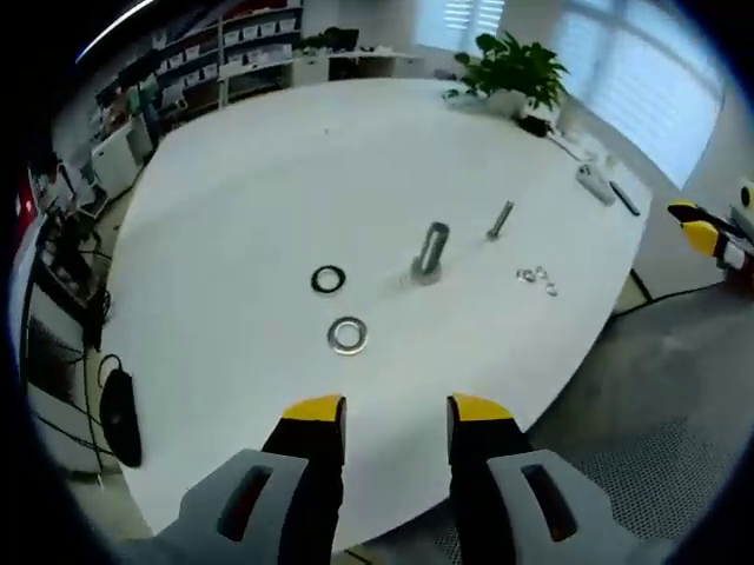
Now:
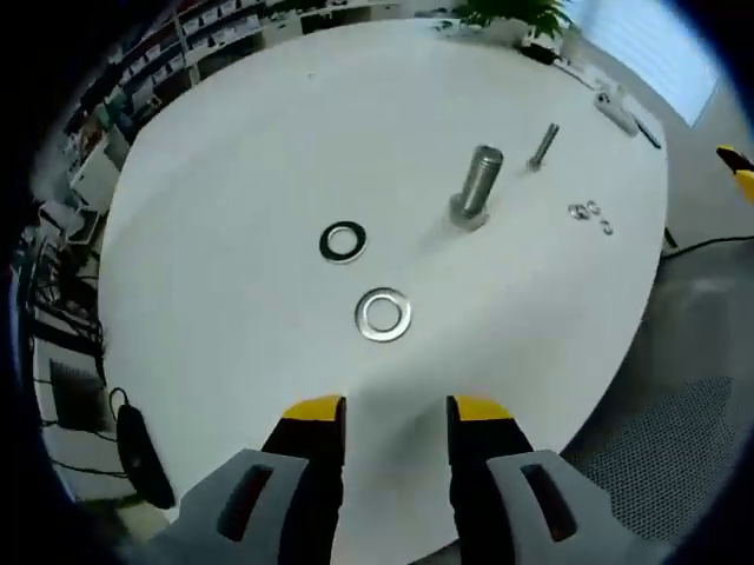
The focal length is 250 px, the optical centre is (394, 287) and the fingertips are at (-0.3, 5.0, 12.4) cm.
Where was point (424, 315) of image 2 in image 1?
[378, 340]
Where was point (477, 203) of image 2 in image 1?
[431, 265]
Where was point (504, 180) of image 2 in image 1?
[460, 248]
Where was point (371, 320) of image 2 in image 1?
[339, 339]
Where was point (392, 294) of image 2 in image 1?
[357, 323]
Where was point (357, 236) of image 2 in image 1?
[339, 277]
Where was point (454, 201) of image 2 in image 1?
[415, 261]
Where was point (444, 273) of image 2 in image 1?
[399, 313]
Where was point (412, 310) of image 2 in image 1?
[369, 335]
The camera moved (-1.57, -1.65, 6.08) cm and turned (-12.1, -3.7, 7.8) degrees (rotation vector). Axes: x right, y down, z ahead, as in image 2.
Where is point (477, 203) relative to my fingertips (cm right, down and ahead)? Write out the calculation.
In image 1: (431, 265)
Lens distortion: too large to triangulate
Depth by eye ≈ 16.4 cm
Right of the camera ≈ 6.0 cm
Down from the camera ≈ -6.0 cm
From the fingertips = (right, down, depth) - fingertips = (6.0, -6.0, 16.4) - (-0.3, 5.0, 12.4) = (6.3, -11.0, 4.0) cm
If I closed now, would that point be between the fingertips? no
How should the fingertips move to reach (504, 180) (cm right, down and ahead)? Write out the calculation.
In image 1: (460, 248)
Lens distortion: too large to triangulate
Depth by eye ≈ 20.7 cm
Right of the camera ≈ 10.6 cm
Down from the camera ≈ -10.2 cm
From the fingertips = (right, down, depth) - fingertips = (10.6, -10.2, 20.7) - (-0.3, 5.0, 12.4) = (10.9, -15.2, 8.3) cm
If I closed now, would that point be between the fingertips? no
